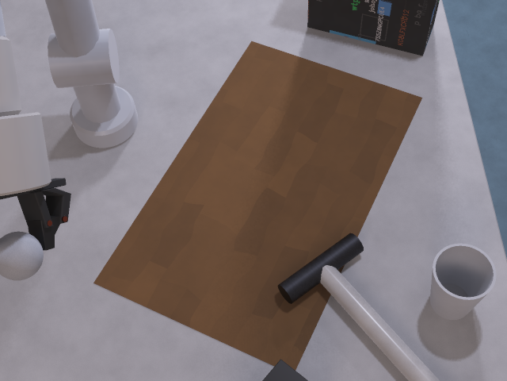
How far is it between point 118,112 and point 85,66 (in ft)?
0.378

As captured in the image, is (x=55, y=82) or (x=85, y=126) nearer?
(x=55, y=82)

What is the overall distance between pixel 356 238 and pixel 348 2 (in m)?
0.355

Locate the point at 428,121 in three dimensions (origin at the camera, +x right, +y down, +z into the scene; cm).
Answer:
(23.8, -9.4, 98.8)

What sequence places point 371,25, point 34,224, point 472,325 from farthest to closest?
point 371,25 → point 472,325 → point 34,224

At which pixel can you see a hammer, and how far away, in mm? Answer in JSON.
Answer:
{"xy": [354, 304], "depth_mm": 822}

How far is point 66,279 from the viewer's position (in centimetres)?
88.2

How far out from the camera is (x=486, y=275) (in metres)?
0.794

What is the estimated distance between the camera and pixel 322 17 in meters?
1.062

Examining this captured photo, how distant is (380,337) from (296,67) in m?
0.426

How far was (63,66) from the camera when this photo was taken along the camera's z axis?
0.867 meters

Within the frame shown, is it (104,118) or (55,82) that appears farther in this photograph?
(104,118)

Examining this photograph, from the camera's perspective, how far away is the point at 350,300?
825 mm

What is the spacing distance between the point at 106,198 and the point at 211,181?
0.453 feet

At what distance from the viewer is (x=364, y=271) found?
0.871 meters

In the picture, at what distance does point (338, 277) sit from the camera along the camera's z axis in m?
0.841

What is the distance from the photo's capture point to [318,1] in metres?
1.040

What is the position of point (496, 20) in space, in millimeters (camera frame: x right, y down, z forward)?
(703, -492, 2105)
